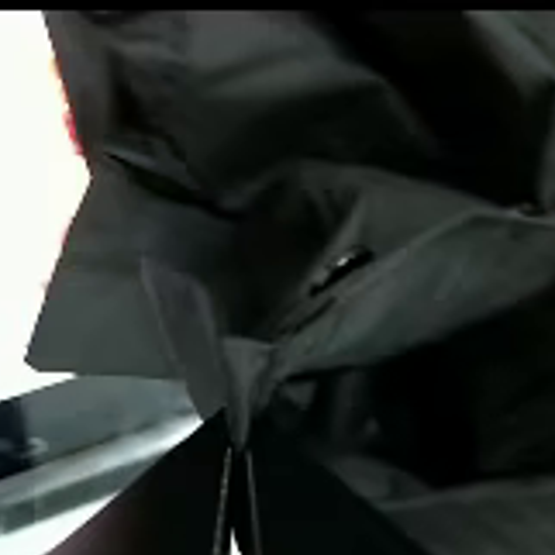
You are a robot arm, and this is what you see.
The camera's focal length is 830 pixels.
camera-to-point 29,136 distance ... 307 millimeters.
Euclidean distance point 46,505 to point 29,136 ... 156 millimeters.
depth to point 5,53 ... 298 millimeters.
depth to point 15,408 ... 332 millimeters.
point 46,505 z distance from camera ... 346 millimeters.
